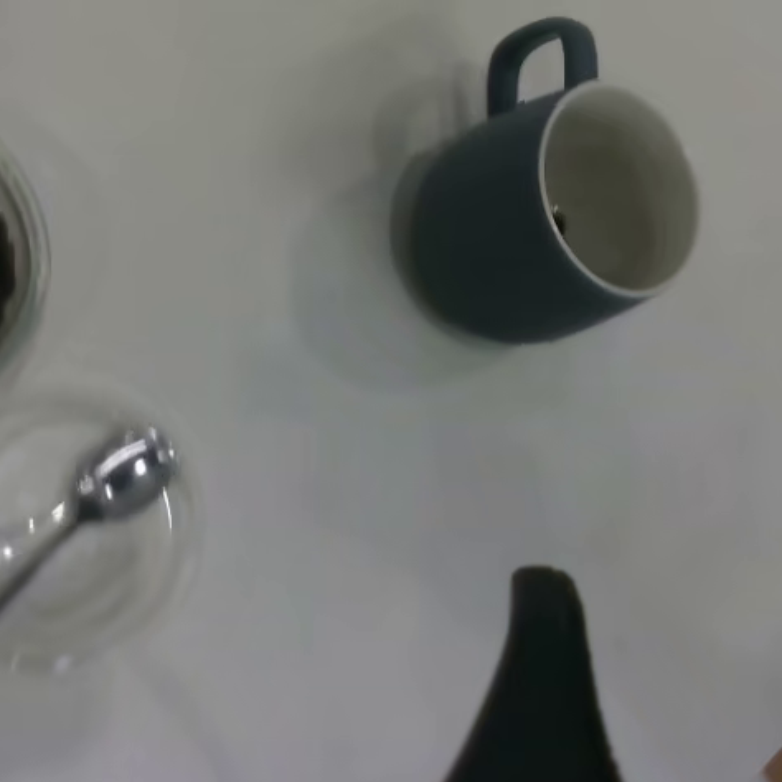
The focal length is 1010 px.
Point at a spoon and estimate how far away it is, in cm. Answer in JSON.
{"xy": [131, 469], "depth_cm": 35.7}
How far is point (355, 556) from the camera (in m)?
0.40
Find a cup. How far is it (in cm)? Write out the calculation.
Pixel: (593, 235)
Opposite edges: (426, 299), (650, 107)
Span in the image = √((650 − 426)² + (299 − 107)²) = 295 px
Actual span ≈ 11.6 cm
Distance = focal length × actual span / span in the image = 1010 × 11.6 / 295 = 39.7 cm
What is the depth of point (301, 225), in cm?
40.4
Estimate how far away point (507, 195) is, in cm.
36.3
